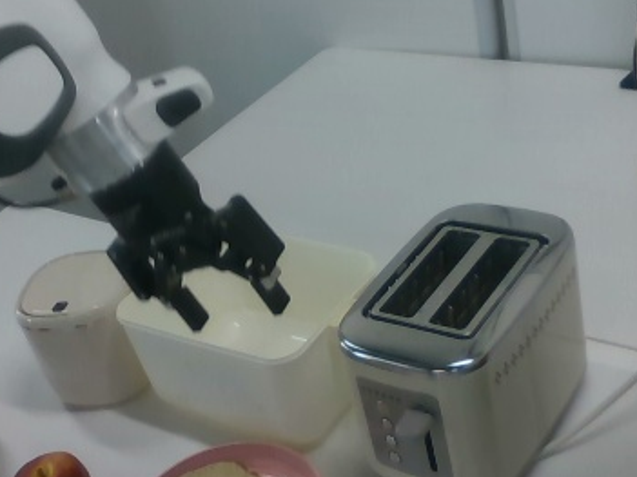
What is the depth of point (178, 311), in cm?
92.2
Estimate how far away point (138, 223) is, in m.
0.827
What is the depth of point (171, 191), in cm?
82.6
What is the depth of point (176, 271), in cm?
88.7
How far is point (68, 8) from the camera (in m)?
0.771
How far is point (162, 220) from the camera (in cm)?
82.7
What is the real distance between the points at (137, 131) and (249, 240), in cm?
11.7
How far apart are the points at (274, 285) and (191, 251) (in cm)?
7.1
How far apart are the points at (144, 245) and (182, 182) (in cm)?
7.6
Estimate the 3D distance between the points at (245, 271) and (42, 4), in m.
0.249
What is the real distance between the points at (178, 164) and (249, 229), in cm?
7.4
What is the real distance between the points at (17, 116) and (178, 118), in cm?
13.8
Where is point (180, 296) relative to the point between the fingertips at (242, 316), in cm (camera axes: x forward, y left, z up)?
1.2, 5.2, 1.6
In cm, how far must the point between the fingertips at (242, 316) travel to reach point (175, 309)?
5.8
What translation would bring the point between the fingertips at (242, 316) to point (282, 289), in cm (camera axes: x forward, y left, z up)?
-4.2, -3.3, 2.4
